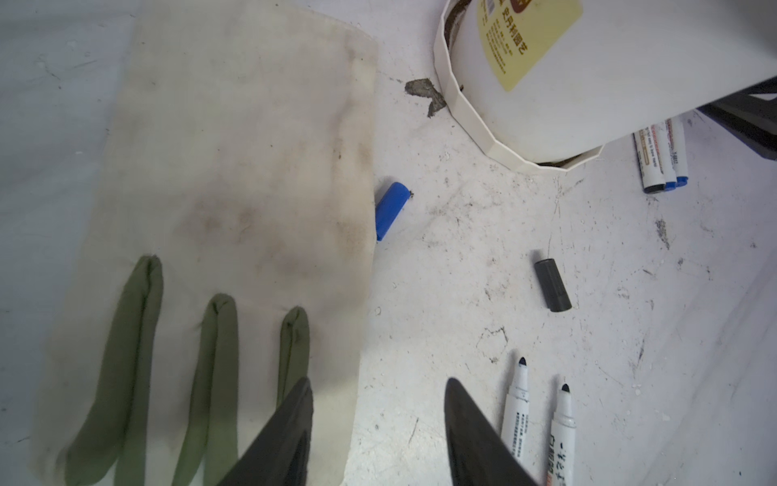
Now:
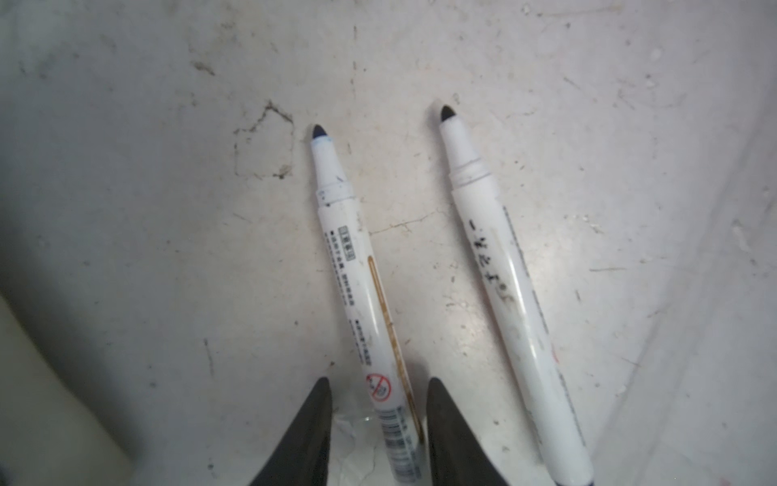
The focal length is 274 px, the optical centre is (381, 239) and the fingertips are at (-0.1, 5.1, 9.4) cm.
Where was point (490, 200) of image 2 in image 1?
[573, 440]
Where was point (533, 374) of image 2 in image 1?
out of view
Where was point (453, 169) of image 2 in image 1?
[560, 413]
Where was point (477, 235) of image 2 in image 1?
[562, 452]
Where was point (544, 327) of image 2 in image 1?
out of view
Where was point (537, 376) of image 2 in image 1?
out of view
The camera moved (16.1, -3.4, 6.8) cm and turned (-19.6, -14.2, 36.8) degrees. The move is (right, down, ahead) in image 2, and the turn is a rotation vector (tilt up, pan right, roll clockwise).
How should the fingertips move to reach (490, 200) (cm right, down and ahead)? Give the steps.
Same point in image 1: (573, 440)
Lens distortion: small
Corrected for the turn = (573, 440) rotated by (19.6, 14.2, -36.8) degrees = (739, 170)
Disparity in x = 739 - 490 = 249 px
Pixels from centre = 739 - 381 = 358 px
Depth = (focal length * move right - pixels from centre * move ahead) / disparity = (274 * 16.1 - 358 * 6.8) / 249 = (4411.4 - 2434.4) / 249 = 1977 / 249 = 7.9 cm
Right of the camera = (x - centre x) * depth / focal length = (490 - 381) * 7.9 / 274 = 3.1 cm
Down from the camera = (y - centre y) * depth / focal length = (200 - 239) * 7.9 / 274 = -1.1 cm
From the fingertips = (right, down, depth) - fingertips = (3.1, -1.1, 7.9) - (-0.1, 5.1, 9.4) = (3.2, -6.2, -1.5) cm
Between the fingers? no
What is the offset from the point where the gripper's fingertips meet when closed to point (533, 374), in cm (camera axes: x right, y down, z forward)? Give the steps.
Same point in image 1: out of view, so can't triangulate
Depth ~ 9.0 cm
Right of the camera ~ 5.0 cm
Down from the camera ~ 4.2 cm
From the fingertips = (right, down, depth) - fingertips = (5.0, 4.2, 9.0) - (-0.1, 5.1, 9.4) = (5.1, -0.9, -0.4) cm
Between the fingers? no
